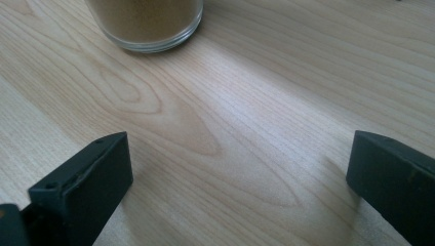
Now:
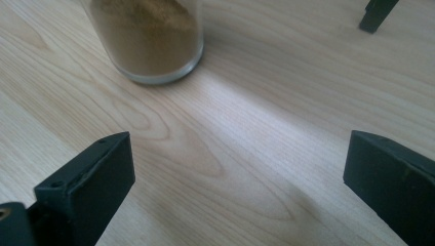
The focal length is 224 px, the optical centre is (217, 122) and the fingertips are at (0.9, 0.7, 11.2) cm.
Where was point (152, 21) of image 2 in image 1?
out of view
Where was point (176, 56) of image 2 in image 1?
[171, 22]
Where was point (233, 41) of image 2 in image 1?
[237, 8]
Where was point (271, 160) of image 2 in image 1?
[276, 138]
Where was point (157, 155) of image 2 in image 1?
[146, 130]
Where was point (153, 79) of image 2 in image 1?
[144, 47]
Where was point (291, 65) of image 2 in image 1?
[303, 34]
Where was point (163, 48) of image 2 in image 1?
[156, 12]
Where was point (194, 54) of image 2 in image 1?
[191, 20]
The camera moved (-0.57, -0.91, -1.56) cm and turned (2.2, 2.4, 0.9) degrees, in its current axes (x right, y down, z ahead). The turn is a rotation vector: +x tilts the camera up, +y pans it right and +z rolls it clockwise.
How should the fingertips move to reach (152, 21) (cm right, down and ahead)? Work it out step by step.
In image 1: out of view, so can't triangulate
Depth by eye ≈ 10.3 cm
Right of the camera = (x - centre x) · depth / focal length = (152 - 217) · 10.3 / 224 = -3.0 cm
Down from the camera = (y - centre y) · depth / focal length = (21 - 122) · 10.3 / 224 = -4.6 cm
From the fingertips = (right, down, depth) - fingertips = (-3.0, -4.6, 10.3) - (0.9, 0.7, 11.2) = (-3.9, -5.3, -0.9) cm
Between the fingers? no
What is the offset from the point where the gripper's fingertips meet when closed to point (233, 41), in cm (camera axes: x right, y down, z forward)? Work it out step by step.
In image 1: (237, 8)
Lens distortion: small
Without the rotation = (237, 8) rotated by (-2.2, -2.4, -0.9) degrees = (226, 19)
Parallax in y = 19 - 41 = -22 px
Pixels from centre = 19 - 122 = -103 px
Depth = (focal length · move down - pixels from centre · move ahead) / parallax = (224 · (-0.91) - (-103) · (-1.56)) / (-22) = (-203.84 - 160.68) / (-22) = -364.52 / (-22) = 16.6 cm
Right of the camera = (x - centre x) · depth / focal length = (233 - 217) · 16.6 / 224 = 1.2 cm
Down from the camera = (y - centre y) · depth / focal length = (41 - 122) · 16.6 / 224 = -6.0 cm
From the fingertips = (right, down, depth) - fingertips = (1.2, -6.0, 16.6) - (0.9, 0.7, 11.2) = (0.3, -6.7, 5.4) cm
Between the fingers? no
